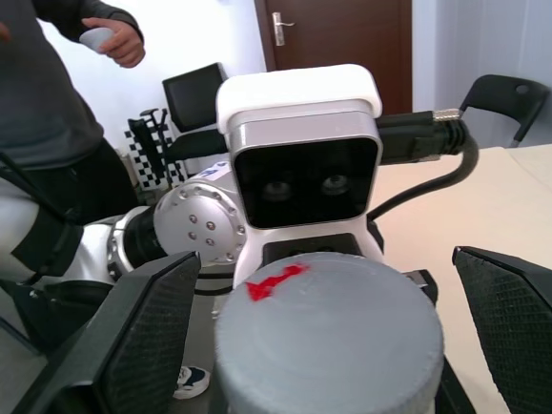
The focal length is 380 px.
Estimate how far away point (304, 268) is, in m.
0.083
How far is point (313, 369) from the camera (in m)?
0.061
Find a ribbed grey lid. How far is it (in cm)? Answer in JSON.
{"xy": [329, 362], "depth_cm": 6.1}
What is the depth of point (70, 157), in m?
0.833
